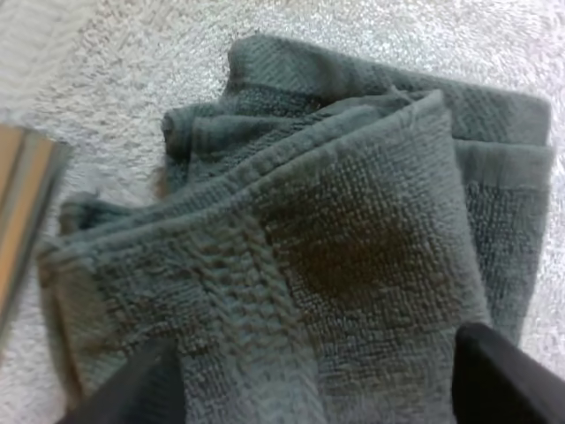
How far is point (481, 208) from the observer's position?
0.19m

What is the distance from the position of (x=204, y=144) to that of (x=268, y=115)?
0.082 feet

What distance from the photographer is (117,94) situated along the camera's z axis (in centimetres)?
18.9

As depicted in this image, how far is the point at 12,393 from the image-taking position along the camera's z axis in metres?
0.19

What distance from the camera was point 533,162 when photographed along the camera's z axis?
0.642ft

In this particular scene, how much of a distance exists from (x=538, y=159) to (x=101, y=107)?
6.18 inches

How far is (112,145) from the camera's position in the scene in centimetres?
18.9

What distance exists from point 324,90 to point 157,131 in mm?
61

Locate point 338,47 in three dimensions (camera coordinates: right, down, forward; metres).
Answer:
(0.016, -0.062, 0.193)

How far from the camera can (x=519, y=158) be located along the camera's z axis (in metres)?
0.19

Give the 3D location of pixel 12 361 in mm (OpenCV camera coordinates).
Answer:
(-97, 49, 188)

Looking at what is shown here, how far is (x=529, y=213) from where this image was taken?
0.641ft

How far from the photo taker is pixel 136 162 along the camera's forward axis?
0.622 feet

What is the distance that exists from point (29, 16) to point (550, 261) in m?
0.21

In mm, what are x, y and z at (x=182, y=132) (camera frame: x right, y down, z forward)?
(-39, -31, 187)

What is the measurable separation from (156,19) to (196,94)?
0.03 metres

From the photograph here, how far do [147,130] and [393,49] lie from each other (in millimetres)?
92

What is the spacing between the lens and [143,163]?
0.19 m
